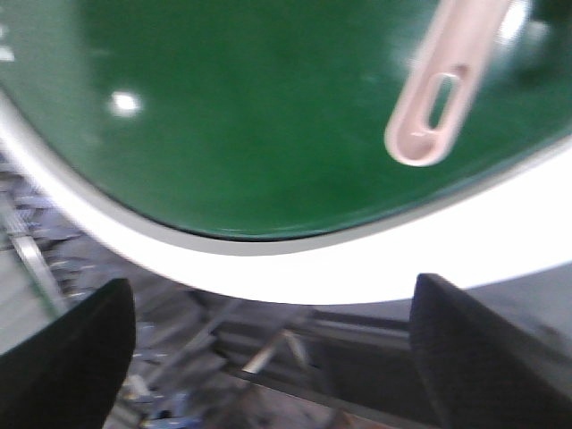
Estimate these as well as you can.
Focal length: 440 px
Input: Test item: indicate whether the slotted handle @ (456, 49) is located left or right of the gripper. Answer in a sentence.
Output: The slotted handle @ (456, 49) lies to the gripper's right.
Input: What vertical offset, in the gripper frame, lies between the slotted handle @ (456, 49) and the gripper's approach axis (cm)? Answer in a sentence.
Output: The end-effector-frame vertical offset from the gripper line to the slotted handle @ (456, 49) comes out to 6.0 cm up.
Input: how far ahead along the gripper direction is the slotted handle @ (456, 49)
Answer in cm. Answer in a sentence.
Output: Measured along the approach axis, the fingertips are short of the slotted handle @ (456, 49) by 11.6 cm.
